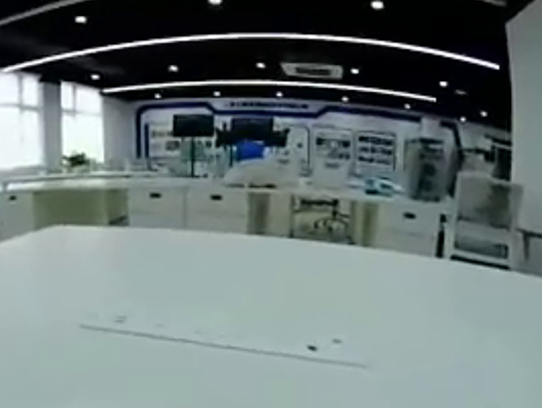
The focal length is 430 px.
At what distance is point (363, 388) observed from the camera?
1.070ft

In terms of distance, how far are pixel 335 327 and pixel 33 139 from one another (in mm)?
6214

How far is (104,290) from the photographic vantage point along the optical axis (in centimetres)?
51.7

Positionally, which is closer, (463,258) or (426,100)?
(463,258)

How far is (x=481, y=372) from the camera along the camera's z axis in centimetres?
37.5

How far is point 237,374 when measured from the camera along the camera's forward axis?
1.084ft

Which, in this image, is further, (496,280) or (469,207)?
(469,207)

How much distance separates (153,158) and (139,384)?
19.796 ft

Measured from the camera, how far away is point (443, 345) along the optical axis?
434mm

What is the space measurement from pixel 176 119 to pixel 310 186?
10.975ft

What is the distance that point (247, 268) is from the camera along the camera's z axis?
2.218 feet

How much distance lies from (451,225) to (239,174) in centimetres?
138.4

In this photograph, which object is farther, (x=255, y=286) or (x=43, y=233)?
(x=43, y=233)

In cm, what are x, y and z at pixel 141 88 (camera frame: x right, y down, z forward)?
(-184.9, -184.3, 631.2)

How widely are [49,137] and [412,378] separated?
20.392 feet

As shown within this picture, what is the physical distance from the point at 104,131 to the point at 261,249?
585.7cm

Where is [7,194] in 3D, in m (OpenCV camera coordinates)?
(-1.944, -0.162, 2.827)

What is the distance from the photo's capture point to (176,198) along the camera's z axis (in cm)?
267.1

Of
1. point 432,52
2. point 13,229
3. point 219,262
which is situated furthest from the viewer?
point 432,52

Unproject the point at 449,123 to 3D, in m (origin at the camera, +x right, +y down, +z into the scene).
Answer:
(2.948, -1.454, 6.597)

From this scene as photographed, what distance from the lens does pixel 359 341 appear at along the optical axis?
0.425m

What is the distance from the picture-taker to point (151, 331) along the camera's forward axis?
401 mm

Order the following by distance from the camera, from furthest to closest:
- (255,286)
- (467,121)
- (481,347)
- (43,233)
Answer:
(467,121), (43,233), (255,286), (481,347)
